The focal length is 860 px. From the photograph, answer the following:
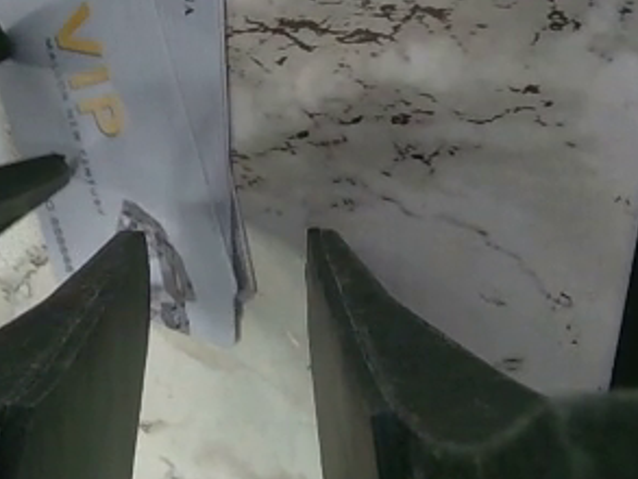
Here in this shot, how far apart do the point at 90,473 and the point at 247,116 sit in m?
0.080

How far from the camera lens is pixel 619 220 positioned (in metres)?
0.124

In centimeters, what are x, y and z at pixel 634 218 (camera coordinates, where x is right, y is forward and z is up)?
(4.4, 12.2, 0.3)

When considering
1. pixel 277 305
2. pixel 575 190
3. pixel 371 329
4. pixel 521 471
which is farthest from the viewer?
pixel 277 305

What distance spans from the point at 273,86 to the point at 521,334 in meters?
0.058

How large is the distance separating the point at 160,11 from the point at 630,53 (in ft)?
0.271

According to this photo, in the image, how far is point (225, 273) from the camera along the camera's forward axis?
0.556ft

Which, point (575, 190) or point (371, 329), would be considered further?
point (575, 190)

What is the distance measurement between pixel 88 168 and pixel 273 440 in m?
0.069

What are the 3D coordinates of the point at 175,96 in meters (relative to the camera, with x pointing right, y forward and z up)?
(-0.027, 0.160, 0.027)

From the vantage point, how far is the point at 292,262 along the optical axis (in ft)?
0.523

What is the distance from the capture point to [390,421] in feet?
0.232

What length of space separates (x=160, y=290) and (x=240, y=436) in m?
0.035

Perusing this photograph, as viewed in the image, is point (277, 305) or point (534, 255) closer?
point (534, 255)

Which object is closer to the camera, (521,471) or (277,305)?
(521,471)

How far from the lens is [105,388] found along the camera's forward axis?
0.098 m

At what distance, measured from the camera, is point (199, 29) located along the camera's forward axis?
15.0 cm

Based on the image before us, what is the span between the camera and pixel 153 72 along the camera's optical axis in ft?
0.527

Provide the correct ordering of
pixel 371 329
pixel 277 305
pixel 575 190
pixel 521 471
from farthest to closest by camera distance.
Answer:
pixel 277 305 → pixel 575 190 → pixel 371 329 → pixel 521 471

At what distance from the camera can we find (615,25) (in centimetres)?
11.4

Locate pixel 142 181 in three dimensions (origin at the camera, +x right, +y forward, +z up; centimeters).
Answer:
(-3.6, 17.4, 1.2)

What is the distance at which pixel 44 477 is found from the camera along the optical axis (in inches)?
2.82

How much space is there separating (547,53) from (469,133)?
0.057 feet
